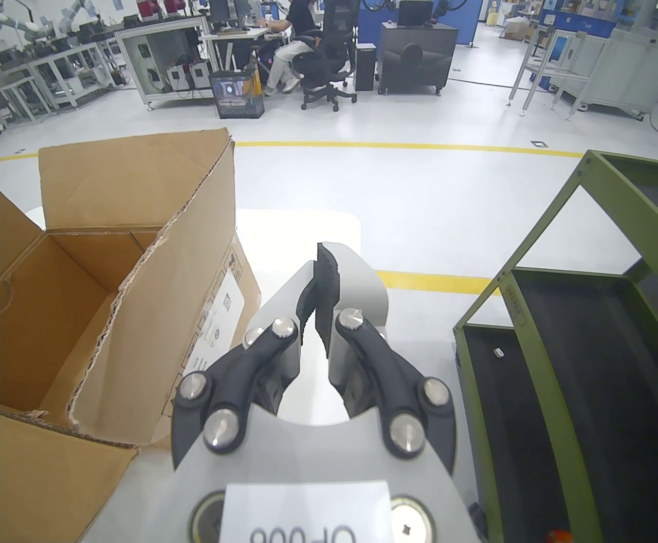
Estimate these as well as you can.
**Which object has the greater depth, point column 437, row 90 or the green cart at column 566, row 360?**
point column 437, row 90

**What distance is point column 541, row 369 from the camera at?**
roughly 48 cm

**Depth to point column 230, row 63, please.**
roughly 256 cm

